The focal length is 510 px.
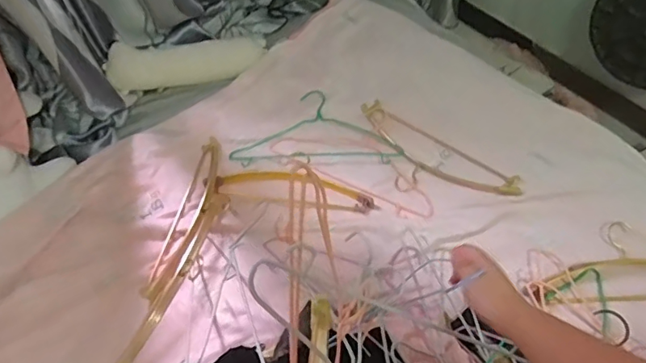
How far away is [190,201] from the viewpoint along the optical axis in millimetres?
1076

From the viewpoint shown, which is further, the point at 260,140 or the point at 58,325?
the point at 260,140

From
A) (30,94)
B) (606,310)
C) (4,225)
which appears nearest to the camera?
(606,310)

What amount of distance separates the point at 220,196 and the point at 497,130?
590 millimetres

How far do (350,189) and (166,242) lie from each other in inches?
15.14

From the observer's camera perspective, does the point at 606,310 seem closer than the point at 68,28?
Yes

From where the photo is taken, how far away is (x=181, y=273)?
3.127 feet

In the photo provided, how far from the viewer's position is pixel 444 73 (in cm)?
114.7

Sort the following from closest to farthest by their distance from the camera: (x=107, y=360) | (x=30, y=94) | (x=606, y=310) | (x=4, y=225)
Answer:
(x=606, y=310) < (x=107, y=360) < (x=4, y=225) < (x=30, y=94)

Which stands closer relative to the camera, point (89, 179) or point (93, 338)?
point (93, 338)

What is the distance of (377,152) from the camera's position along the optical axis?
1079 millimetres

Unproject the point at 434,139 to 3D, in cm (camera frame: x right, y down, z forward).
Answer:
(23.7, -8.9, 109.1)

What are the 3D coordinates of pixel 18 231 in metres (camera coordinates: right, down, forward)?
(-0.618, 0.101, 1.041)

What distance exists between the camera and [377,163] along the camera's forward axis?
3.493 ft

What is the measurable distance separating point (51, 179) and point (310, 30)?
686 mm

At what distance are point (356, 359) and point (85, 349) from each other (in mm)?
563

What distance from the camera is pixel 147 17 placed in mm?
1250

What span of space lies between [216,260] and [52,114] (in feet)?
1.798

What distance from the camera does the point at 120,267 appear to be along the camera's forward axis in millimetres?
1023

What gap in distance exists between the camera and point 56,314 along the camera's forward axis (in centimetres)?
97.1

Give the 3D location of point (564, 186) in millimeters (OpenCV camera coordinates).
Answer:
(463, 10, 983)

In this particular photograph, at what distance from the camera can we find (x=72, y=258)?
1.035 meters

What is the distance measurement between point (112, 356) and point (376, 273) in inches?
19.77
